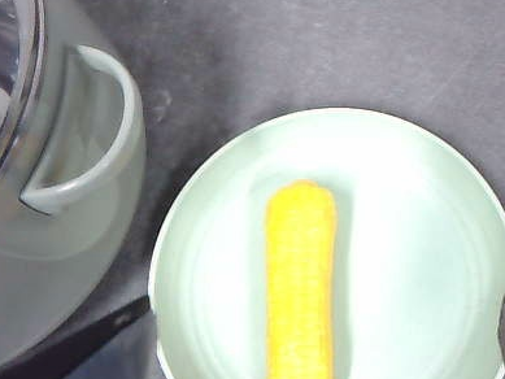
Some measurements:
Query: Is the plate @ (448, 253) located at the right of the gripper, in this picture? Yes or no?
Result: Yes
Query: how far is the corn away from the gripper tips
Measure in centimetres. Roughly is fine.
Result: 17
Query: Quick check: fingertips to the plate, along the approach axis, how far? Measure in centimetres. Roughly is fine.
Result: 19
